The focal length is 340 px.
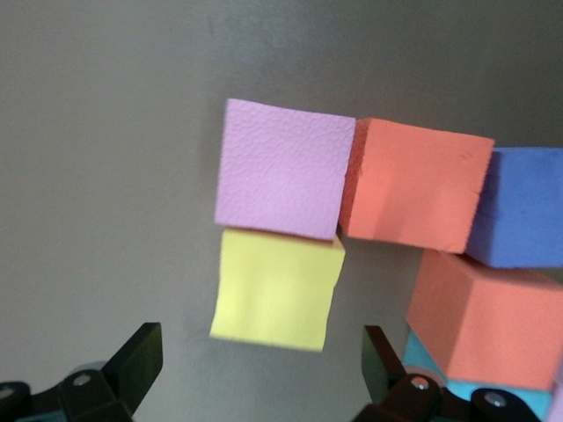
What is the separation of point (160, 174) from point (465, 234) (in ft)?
0.61

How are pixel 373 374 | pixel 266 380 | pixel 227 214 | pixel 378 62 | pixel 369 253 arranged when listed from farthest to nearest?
pixel 266 380 > pixel 369 253 > pixel 378 62 > pixel 227 214 > pixel 373 374

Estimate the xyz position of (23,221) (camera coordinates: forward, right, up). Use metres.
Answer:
(0.232, -0.179, -0.005)

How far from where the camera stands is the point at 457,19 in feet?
0.66

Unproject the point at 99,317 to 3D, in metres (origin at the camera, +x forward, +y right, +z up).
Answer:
(0.248, -0.135, -0.076)

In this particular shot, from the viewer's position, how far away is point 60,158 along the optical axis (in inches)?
8.72

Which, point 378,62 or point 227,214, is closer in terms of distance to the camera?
point 227,214

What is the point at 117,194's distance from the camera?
8.94 inches

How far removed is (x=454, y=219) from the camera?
0.561 ft

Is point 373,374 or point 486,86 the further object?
point 486,86

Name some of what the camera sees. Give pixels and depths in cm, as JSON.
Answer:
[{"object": "pink block", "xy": [283, 166], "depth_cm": 16.1}, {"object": "yellow block", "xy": [277, 288], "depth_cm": 17.7}, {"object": "dark blue block", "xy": [524, 212], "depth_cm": 17.0}, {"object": "orange block", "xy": [413, 187], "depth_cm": 16.7}]

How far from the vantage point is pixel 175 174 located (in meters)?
0.22

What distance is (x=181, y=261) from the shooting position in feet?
0.78

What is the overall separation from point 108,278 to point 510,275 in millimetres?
256

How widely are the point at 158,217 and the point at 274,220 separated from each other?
0.10 metres

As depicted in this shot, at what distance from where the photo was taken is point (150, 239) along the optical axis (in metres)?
0.23

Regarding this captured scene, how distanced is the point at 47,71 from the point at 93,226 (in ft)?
0.33

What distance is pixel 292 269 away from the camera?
175mm
